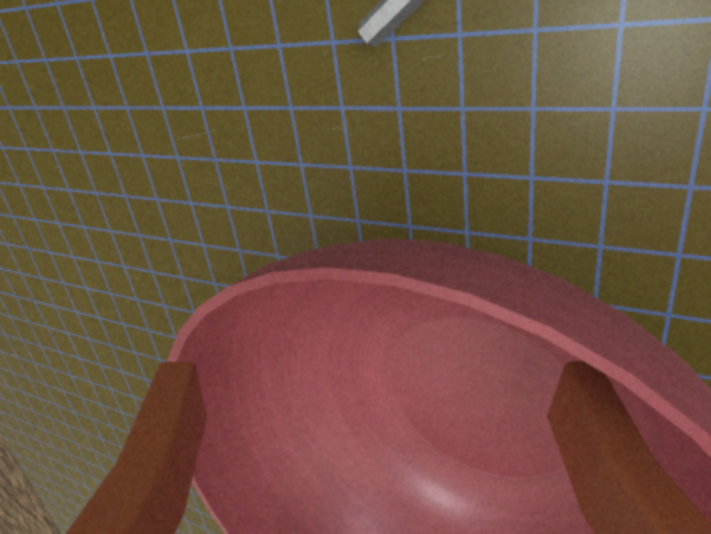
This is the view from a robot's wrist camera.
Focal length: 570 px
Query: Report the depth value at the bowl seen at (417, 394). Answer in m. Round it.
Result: 0.23 metres
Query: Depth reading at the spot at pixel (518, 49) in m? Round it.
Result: 0.15 metres
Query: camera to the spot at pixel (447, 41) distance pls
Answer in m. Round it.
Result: 0.16 metres
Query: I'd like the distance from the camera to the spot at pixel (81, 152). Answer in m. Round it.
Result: 0.26 metres
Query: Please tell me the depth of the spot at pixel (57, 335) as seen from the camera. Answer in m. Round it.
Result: 0.37 metres
